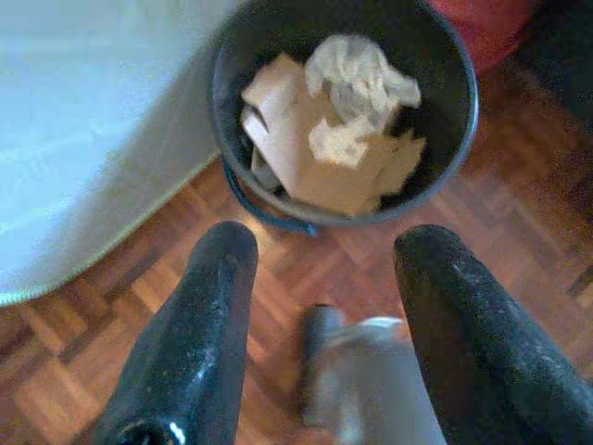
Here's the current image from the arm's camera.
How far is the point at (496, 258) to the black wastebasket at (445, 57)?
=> roughly 0.389m
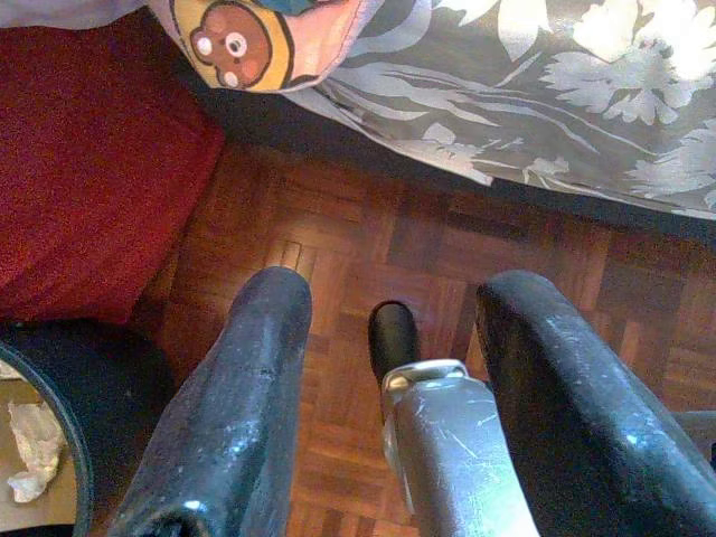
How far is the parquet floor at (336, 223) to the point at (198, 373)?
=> roughly 0.611m
